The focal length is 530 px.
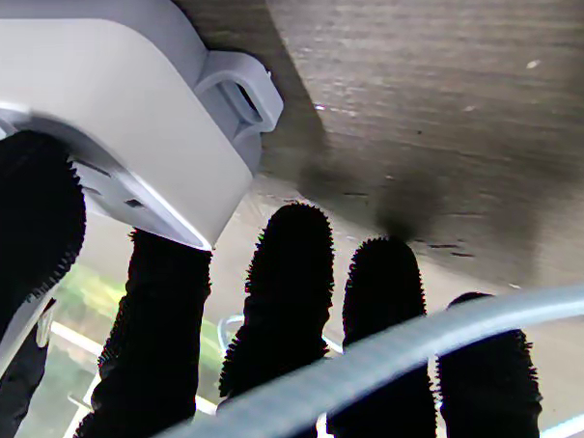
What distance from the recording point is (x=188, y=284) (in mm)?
127

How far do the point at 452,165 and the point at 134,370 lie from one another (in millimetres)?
75

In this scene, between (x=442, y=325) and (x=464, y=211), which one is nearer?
(x=442, y=325)

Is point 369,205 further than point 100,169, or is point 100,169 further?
point 369,205

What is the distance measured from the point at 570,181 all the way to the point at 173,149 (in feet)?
0.207

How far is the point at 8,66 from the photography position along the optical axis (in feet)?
0.288

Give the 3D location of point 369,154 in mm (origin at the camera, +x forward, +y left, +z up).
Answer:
(104, -15, 12)

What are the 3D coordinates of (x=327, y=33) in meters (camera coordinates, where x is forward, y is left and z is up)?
(0.076, -0.005, 0.027)

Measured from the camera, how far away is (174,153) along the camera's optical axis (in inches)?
3.56

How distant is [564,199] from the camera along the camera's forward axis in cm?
8.9

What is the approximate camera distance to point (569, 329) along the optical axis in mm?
140

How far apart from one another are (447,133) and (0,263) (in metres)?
0.069

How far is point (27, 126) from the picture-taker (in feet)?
0.293

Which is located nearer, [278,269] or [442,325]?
[442,325]

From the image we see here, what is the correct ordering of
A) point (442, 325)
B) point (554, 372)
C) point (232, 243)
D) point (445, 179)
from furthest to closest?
point (232, 243)
point (554, 372)
point (445, 179)
point (442, 325)

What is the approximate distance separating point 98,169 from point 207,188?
2.0 centimetres

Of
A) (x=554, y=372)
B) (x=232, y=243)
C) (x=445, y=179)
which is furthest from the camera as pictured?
(x=232, y=243)

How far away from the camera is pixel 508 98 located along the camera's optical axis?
7.4 centimetres

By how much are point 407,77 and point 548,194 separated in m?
0.032

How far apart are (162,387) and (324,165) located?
0.058 meters

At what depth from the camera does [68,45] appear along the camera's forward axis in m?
0.082

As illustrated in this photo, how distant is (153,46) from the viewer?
8.2 cm

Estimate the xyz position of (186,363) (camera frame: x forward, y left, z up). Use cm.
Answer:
(11.7, 2.4, -3.2)
